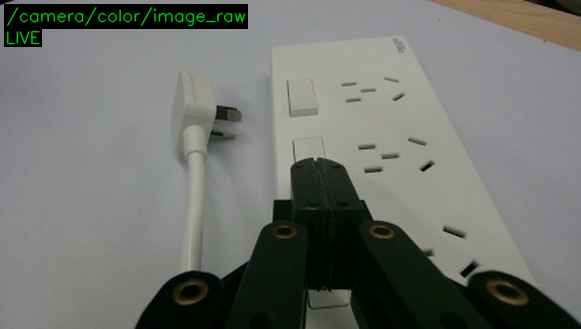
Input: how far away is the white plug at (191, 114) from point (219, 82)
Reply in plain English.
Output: The distance of point (219, 82) from the white plug at (191, 114) is about 7.0 cm.
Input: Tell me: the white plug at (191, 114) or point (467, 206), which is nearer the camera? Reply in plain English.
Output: Of the white plug at (191, 114) and point (467, 206), the shallower in depth is point (467, 206).
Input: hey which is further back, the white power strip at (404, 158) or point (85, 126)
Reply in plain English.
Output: Comparing point (85, 126) and the white power strip at (404, 158), the more distant object is point (85, 126).
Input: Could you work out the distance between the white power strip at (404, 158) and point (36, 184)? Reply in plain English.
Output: The vector from the white power strip at (404, 158) to point (36, 184) has a length of 19.7 cm.
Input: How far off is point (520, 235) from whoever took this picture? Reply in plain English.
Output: The estimated depth of point (520, 235) from the camera is 13.2 cm.
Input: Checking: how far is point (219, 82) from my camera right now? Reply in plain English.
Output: Point (219, 82) has a depth from the camera of 20.7 cm.
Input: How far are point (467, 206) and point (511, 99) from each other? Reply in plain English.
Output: Measured in 3D, the distance from point (467, 206) to point (511, 99) is 10.9 cm.
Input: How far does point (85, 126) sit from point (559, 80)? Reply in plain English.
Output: Between point (559, 80) and point (85, 126), the distance is 30.4 cm.
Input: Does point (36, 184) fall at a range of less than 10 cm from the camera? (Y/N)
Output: N
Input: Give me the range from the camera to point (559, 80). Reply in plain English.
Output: The photo places point (559, 80) at a depth of 18.8 cm.
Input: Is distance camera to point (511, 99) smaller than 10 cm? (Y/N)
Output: N
